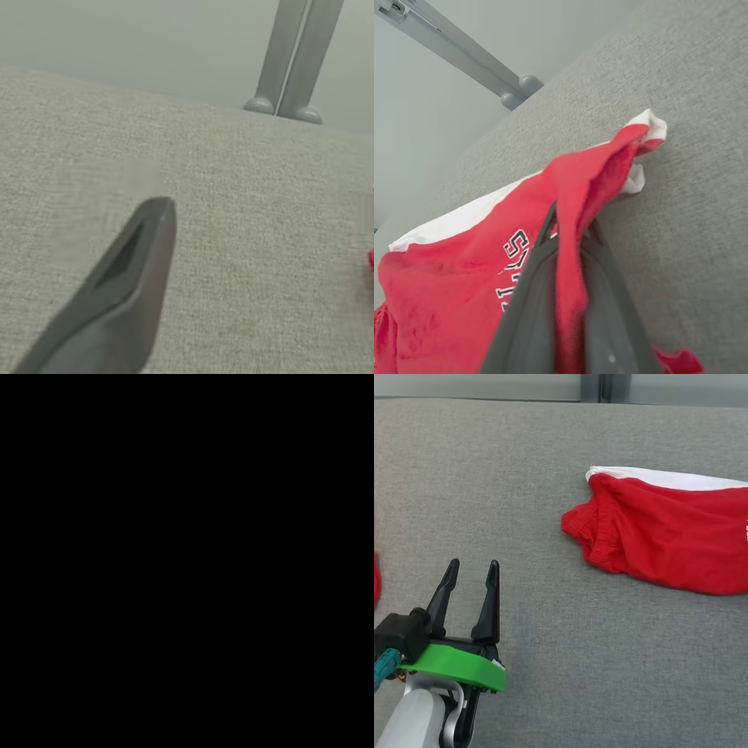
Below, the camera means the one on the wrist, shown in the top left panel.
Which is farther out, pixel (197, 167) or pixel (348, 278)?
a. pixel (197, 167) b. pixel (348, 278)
a
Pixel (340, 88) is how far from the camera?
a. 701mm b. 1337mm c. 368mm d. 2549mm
a
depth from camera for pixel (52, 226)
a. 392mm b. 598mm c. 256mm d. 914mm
c
